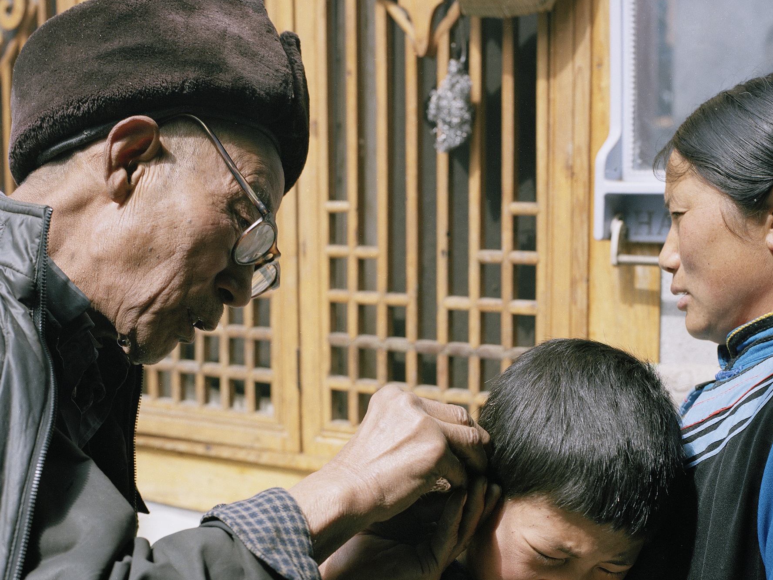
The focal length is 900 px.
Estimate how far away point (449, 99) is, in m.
3.652
